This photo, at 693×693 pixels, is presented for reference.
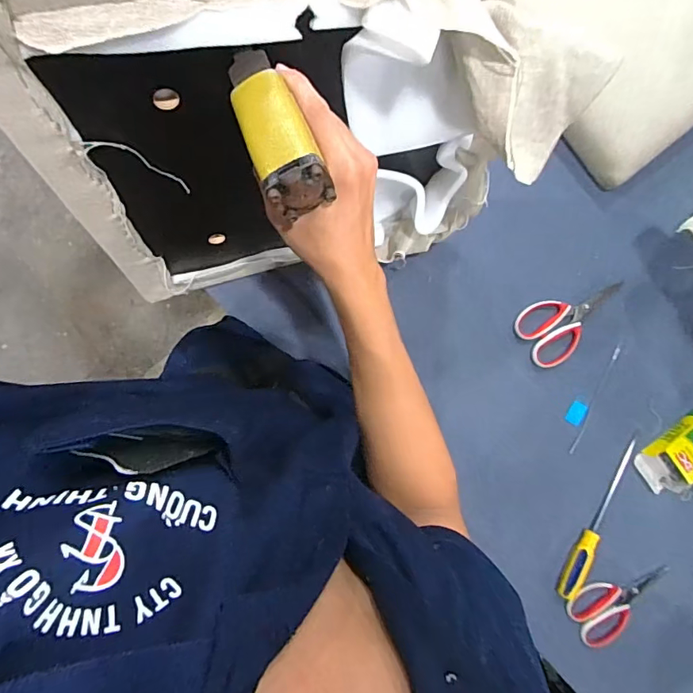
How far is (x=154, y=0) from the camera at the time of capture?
0.997 feet

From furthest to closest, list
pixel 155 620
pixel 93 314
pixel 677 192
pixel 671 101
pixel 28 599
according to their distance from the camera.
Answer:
pixel 93 314 > pixel 677 192 > pixel 671 101 > pixel 155 620 > pixel 28 599

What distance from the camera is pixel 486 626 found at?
316mm

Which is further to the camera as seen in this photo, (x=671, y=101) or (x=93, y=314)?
(x=93, y=314)

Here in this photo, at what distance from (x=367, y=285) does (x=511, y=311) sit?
1.442 feet

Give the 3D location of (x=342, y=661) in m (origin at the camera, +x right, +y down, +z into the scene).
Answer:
(-0.002, 0.130, 0.194)

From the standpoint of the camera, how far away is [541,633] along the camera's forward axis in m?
0.78

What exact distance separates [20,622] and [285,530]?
0.10 meters

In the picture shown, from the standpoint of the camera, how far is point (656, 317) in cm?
77.3

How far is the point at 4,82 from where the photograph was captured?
32.2cm

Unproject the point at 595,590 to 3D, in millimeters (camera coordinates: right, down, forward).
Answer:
(402, 394, 759)

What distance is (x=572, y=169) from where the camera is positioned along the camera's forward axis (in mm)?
737

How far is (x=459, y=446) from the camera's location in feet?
2.48

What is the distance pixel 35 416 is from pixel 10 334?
4.878 ft

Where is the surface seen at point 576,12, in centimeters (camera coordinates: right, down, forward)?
(33.3, -48.5, 68.2)

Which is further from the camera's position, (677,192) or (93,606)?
(677,192)

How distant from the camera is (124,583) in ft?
0.56

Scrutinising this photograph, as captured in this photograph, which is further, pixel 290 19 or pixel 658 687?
pixel 658 687

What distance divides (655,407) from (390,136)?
636 millimetres

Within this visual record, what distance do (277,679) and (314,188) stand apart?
0.27 metres

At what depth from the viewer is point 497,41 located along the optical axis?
1.138ft

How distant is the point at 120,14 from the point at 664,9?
749mm

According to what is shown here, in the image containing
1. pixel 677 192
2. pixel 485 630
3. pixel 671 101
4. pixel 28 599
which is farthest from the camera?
pixel 677 192
